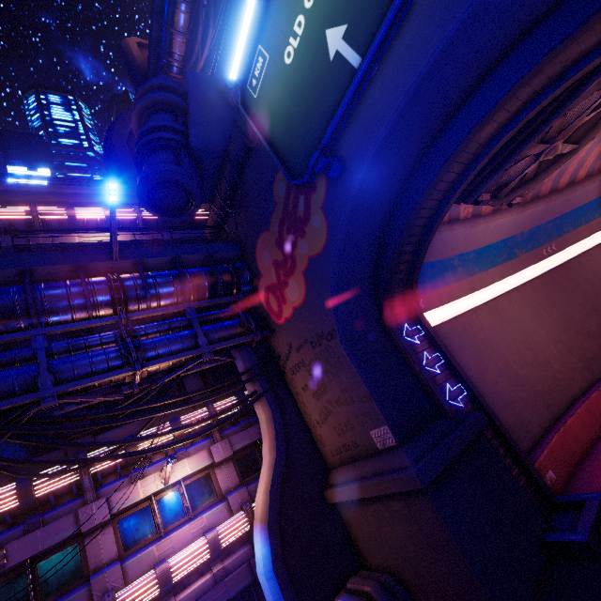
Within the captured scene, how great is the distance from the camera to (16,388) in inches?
361

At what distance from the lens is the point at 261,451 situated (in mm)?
15125

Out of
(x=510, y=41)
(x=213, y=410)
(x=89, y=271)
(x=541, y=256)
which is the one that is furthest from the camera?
(x=541, y=256)

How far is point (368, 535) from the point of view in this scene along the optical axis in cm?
1080

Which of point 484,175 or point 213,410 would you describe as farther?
point 213,410

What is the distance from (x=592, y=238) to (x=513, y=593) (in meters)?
24.3

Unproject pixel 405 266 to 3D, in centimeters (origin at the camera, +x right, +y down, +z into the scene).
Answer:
(453, -148, 1299)

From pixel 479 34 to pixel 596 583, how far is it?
13.7 meters

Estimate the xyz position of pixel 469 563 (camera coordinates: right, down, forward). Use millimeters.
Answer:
(4409, 6889, 7859)

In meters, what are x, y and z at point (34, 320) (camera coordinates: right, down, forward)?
(-8.76, 0.66, 9.88)

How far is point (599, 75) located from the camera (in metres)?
8.73

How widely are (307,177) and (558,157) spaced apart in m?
12.3

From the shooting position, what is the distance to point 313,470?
1241cm

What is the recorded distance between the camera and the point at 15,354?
1020 cm

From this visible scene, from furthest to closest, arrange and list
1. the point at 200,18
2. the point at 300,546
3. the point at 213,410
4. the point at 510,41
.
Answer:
the point at 200,18
the point at 213,410
the point at 300,546
the point at 510,41

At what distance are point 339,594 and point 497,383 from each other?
35.5ft

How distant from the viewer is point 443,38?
6668mm

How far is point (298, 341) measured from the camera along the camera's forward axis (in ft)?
42.4

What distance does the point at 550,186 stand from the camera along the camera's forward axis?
18.2 meters

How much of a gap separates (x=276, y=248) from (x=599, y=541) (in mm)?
13889

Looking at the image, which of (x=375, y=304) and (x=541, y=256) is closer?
(x=375, y=304)

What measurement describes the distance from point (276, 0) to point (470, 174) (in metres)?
8.64

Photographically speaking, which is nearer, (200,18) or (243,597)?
(243,597)
